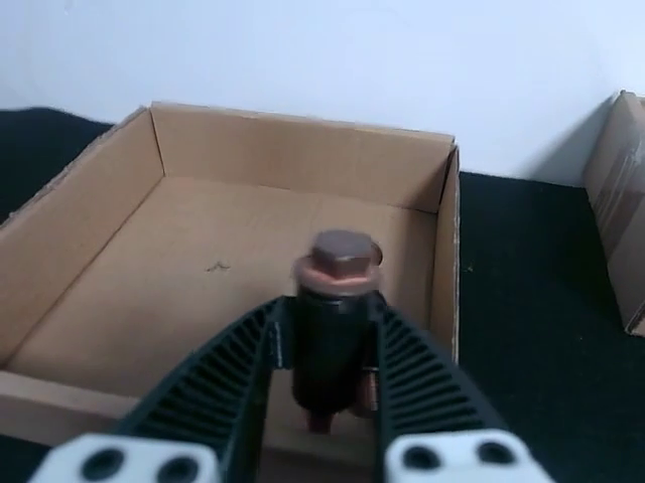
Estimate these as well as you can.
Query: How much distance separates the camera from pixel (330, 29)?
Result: That's 0.240 meters.
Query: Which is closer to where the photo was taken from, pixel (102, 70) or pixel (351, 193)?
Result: It looks like pixel (351, 193) is nearer.
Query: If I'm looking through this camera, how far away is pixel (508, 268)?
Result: Looks like 0.207 meters.
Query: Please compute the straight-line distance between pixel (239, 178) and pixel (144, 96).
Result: Looks like 0.095 meters.
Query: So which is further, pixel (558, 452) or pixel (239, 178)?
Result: Pixel (239, 178).
